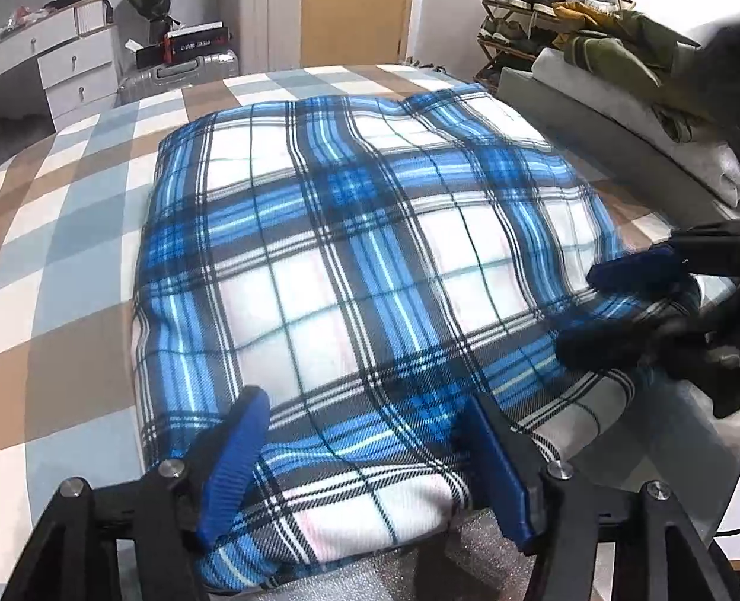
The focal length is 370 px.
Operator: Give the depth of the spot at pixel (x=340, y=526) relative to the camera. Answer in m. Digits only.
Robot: 0.089
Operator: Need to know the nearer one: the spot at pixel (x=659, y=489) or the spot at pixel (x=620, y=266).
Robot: spot at pixel (x=659, y=489)
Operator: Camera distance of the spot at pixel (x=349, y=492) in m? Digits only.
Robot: 0.096
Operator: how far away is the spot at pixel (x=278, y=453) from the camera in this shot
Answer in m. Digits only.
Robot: 0.109
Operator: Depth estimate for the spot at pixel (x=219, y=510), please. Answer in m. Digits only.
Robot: 0.074
